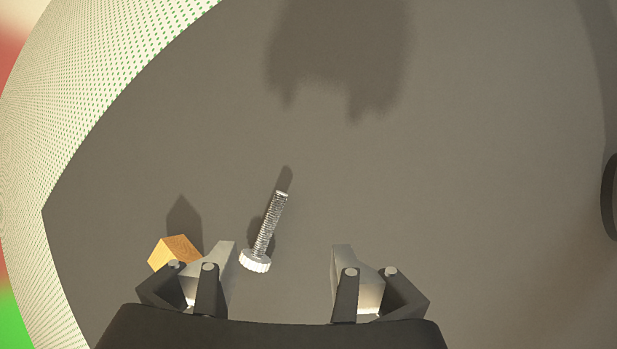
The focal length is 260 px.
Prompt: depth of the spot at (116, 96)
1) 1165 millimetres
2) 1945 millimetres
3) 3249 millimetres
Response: 1

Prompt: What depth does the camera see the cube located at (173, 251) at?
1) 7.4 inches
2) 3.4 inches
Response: 1

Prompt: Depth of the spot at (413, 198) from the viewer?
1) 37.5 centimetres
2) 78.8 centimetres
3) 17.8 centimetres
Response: 3

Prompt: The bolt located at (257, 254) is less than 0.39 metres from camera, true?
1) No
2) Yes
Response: 2

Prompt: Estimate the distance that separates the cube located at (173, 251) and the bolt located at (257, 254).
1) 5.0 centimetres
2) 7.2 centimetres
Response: 2

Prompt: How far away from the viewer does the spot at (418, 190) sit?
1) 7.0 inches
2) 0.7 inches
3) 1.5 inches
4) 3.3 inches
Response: 1

